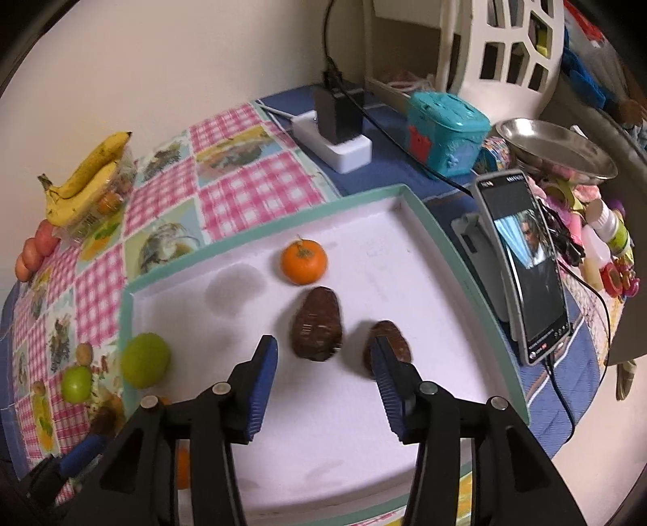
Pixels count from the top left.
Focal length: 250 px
Operator: In this image, which is closer: the point at x=213, y=355 or the point at x=278, y=183?
Robot: The point at x=213, y=355
Operator: Say the depth of the point at x=389, y=93.
Robot: Approx. 35.7 cm
Operator: Distance, the point at x=278, y=183 to the point at x=213, y=355?
Robot: Approx. 17.9 cm
Operator: Please compute the straight-line distance between the point at x=237, y=293 and the point at x=389, y=93.
Robot: Approx. 43.7 cm
